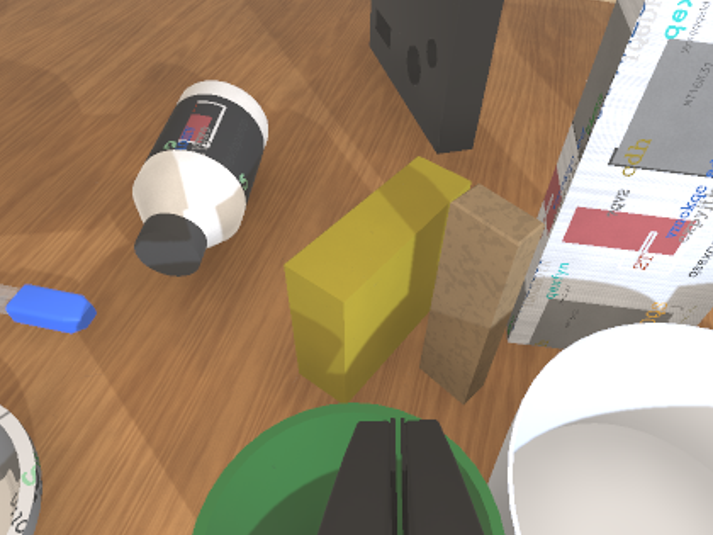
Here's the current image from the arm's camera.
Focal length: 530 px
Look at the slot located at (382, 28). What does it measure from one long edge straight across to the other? Roughly 0.6 inches
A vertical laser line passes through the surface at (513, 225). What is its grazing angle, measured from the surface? Roughly 90°
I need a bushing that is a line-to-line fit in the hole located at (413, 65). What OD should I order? Roughly 1.1 inches
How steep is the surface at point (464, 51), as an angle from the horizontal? Roughly 90°
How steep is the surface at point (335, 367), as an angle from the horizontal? Roughly 90°
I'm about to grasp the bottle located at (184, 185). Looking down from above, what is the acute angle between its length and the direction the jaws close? Roughly 87°
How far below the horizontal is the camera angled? Roughly 47°
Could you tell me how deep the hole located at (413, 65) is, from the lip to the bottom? Roughly 0.4 inches
